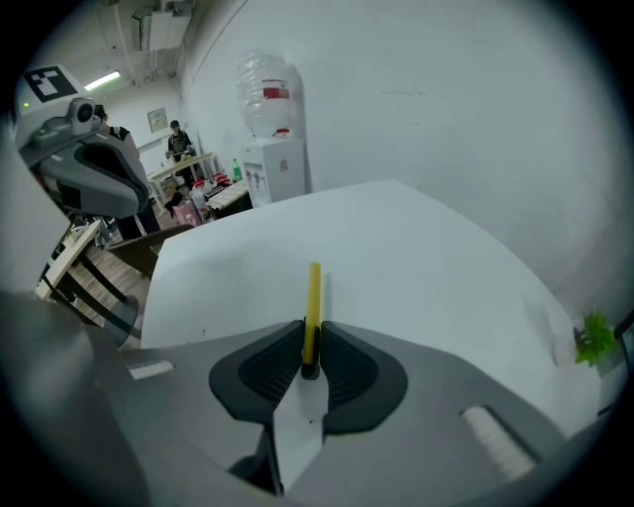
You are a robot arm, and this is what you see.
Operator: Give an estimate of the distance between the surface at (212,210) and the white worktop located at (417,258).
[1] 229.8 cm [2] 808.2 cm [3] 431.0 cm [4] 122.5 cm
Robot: [4]
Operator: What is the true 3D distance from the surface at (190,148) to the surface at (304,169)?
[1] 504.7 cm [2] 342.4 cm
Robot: [2]
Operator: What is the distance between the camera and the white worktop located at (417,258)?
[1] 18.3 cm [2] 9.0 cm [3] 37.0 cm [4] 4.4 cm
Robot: [1]
